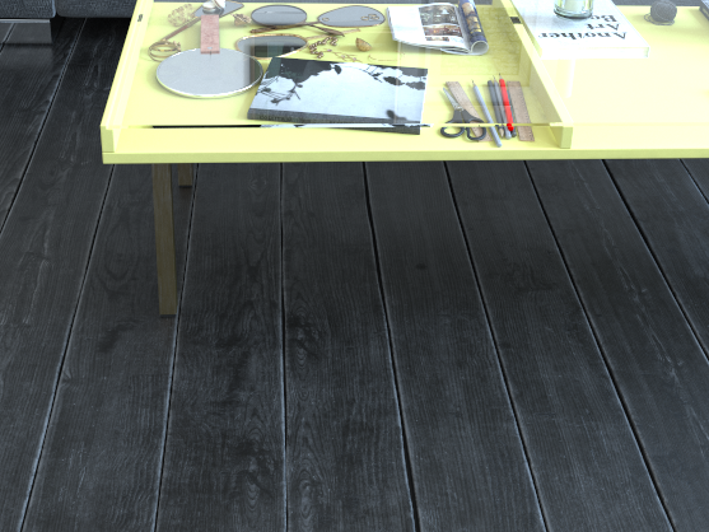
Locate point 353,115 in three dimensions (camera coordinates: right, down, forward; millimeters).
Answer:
(-16, -1527, 11343)

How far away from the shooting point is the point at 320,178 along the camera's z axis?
2.32 m

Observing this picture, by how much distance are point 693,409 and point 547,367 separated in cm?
23

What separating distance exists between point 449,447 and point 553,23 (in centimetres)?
1046

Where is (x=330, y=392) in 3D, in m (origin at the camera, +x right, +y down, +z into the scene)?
(-0.04, 0.19, 1.79)

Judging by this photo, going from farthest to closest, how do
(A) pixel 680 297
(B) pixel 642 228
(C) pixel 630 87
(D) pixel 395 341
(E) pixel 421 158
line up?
(C) pixel 630 87
(B) pixel 642 228
(A) pixel 680 297
(D) pixel 395 341
(E) pixel 421 158

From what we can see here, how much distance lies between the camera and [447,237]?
2.15m

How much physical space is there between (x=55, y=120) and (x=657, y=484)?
1526 millimetres

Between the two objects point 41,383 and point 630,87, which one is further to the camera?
point 630,87

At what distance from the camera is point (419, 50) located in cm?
1165

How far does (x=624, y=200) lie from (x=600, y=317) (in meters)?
0.42

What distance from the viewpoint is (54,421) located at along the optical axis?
172 cm

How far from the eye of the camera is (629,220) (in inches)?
87.4

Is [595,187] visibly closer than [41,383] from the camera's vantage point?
No

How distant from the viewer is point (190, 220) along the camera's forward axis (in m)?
2.18

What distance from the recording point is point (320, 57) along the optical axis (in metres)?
11.6

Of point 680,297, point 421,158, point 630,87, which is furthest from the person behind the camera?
point 630,87

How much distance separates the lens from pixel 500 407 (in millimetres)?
1766

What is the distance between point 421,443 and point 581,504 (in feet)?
0.80

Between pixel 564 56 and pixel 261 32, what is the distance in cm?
320

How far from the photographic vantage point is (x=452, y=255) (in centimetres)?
210

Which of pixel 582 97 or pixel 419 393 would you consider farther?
pixel 582 97

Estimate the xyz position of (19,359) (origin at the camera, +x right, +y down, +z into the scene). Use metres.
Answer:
(-0.52, 0.14, 1.83)
